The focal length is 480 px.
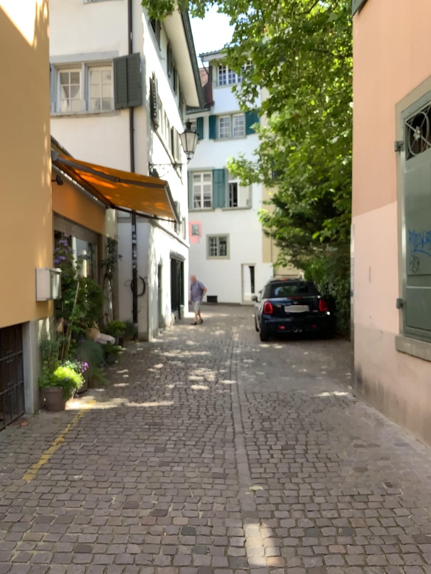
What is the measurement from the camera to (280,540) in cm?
267

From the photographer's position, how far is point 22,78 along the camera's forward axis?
483 centimetres

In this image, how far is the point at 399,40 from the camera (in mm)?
4492

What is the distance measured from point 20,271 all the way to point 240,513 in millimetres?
3152

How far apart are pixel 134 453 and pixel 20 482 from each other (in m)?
0.93

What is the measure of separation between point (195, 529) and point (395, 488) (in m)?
1.41

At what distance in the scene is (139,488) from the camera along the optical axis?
3318 mm

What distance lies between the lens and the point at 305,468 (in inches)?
144

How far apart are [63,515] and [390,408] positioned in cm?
321

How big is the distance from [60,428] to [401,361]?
3332 mm

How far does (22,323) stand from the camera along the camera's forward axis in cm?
489

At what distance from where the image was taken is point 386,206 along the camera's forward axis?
190 inches

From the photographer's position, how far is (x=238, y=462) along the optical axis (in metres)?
3.82

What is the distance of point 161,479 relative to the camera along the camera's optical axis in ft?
11.4

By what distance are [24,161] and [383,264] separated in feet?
12.4

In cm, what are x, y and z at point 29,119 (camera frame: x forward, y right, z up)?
(500, -194, 172)

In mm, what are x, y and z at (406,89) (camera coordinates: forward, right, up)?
(4258, 1674, 1727)

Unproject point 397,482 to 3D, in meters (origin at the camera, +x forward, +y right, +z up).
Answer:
(3.36, 1.26, -1.37)
